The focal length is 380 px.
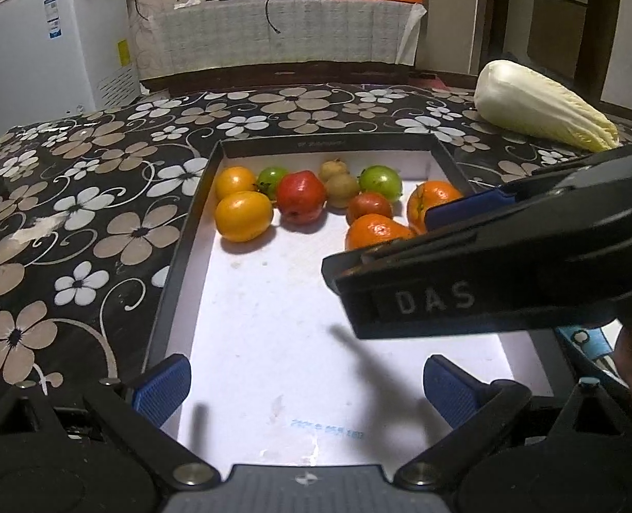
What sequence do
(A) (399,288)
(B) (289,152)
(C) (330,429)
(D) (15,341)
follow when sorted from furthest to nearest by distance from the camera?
1. (B) (289,152)
2. (D) (15,341)
3. (C) (330,429)
4. (A) (399,288)

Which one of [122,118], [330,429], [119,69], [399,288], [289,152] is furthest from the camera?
[119,69]

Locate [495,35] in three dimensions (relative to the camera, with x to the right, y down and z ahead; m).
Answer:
(1.560, -1.931, 2.674)

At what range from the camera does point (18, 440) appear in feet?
0.168

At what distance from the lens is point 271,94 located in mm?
496

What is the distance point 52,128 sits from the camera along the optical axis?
0.475 metres

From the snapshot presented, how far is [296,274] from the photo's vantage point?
23.4cm

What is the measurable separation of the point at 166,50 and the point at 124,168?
5.096 feet

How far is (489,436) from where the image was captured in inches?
2.61

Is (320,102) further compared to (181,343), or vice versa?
(320,102)

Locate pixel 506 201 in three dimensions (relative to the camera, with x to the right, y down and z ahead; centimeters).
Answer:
(8.5, -2.5, 15.5)

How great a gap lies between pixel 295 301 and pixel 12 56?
6.555ft

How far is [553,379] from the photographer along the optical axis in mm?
139

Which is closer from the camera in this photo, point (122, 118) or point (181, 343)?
point (181, 343)

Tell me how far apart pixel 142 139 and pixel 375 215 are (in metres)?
0.322

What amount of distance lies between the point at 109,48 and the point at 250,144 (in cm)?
183.3

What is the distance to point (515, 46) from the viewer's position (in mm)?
2809

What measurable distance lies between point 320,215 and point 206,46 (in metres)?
1.648

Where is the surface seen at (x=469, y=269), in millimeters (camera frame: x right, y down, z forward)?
(34, 3, 80)

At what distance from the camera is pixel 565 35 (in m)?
2.208

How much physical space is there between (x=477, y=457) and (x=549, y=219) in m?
0.051

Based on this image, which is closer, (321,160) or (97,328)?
(97,328)

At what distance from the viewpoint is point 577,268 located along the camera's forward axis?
6.3 centimetres
